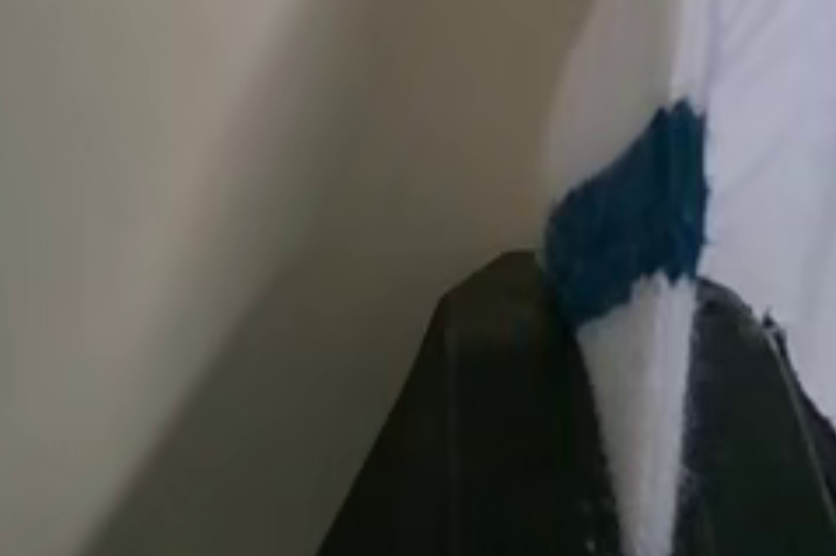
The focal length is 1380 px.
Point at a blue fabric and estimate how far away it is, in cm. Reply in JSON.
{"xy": [634, 222], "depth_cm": 8.1}
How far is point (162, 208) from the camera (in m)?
0.087
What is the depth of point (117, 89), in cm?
8.8
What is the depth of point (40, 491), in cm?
8.1
